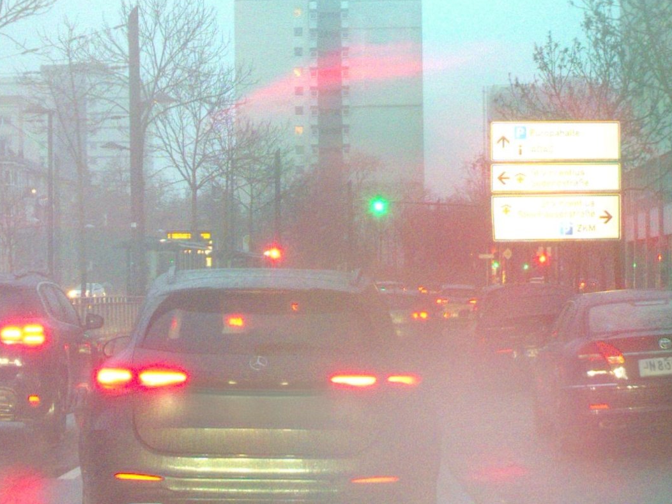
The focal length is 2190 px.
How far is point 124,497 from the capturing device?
10408 mm

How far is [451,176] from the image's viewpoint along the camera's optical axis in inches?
1830

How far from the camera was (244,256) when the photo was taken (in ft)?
34.3

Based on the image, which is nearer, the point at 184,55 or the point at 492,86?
the point at 184,55

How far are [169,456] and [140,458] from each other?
142 mm

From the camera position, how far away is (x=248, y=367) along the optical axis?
1047cm

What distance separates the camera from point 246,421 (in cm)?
1044

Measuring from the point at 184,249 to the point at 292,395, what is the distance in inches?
34.0

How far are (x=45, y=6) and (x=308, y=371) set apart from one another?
85.5ft

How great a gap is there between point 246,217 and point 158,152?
52 cm

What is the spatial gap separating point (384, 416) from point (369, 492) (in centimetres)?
36

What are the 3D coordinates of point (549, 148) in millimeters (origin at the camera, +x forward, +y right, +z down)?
(46327, 4496, -2162)

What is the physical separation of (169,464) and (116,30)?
39038 mm

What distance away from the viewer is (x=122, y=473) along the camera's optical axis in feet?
34.1

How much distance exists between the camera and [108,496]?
408 inches

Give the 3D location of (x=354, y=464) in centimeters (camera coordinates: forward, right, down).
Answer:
(1042, 9, 100)

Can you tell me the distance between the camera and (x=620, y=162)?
46306 mm

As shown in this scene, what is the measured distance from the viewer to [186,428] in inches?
412

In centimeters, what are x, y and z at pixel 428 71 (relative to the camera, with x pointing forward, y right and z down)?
(4639, 197, -379)

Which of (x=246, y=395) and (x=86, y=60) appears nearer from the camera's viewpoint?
(x=246, y=395)
